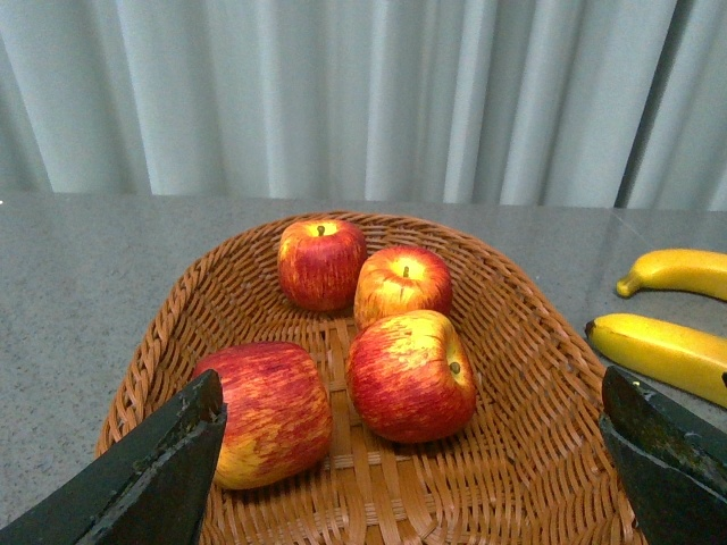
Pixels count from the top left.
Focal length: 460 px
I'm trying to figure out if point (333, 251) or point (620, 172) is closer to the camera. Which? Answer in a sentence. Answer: Of the two, point (333, 251) and point (620, 172), the one nearest the camera is point (333, 251).
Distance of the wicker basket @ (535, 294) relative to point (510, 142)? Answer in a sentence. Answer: Going straight from point (510, 142) to the wicker basket @ (535, 294) covers 38.4 cm.
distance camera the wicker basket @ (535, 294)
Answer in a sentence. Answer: The distance from the camera to the wicker basket @ (535, 294) is 29.0 cm.
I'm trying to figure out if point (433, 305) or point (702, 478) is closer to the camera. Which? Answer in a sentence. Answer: Between point (433, 305) and point (702, 478), the one closer to the camera is point (702, 478).
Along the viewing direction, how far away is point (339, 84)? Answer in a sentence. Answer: Looking through the camera, point (339, 84) is about 58.3 cm away.
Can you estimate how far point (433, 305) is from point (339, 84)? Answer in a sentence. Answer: The real-world distance between point (339, 84) and point (433, 305) is approximately 40.6 cm.
